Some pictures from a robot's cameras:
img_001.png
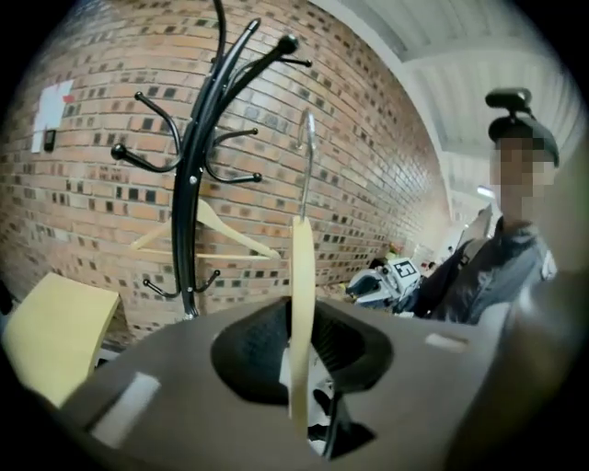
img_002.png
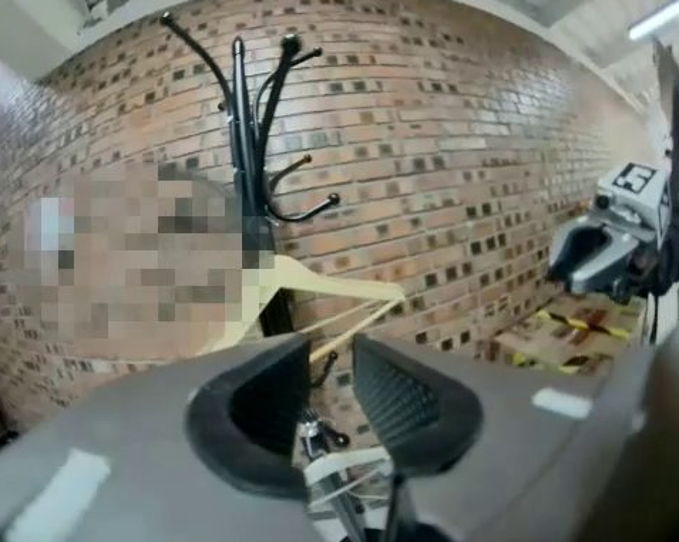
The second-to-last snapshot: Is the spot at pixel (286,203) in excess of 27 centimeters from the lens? yes
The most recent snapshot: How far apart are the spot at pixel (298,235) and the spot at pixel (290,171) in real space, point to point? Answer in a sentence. From the spot at pixel (298,235) to the spot at pixel (290,171) it is 20.2 centimeters.
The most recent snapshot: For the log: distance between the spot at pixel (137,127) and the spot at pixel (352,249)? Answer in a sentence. The estimated distance from the spot at pixel (352,249) to the spot at pixel (137,127) is 79.1 centimeters.
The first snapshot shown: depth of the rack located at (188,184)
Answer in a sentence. The rack located at (188,184) is at a depth of 20.1 centimeters.
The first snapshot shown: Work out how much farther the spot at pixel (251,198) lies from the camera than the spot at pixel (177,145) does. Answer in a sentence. The spot at pixel (251,198) is farther from the camera than the spot at pixel (177,145) by 34.5 centimeters.
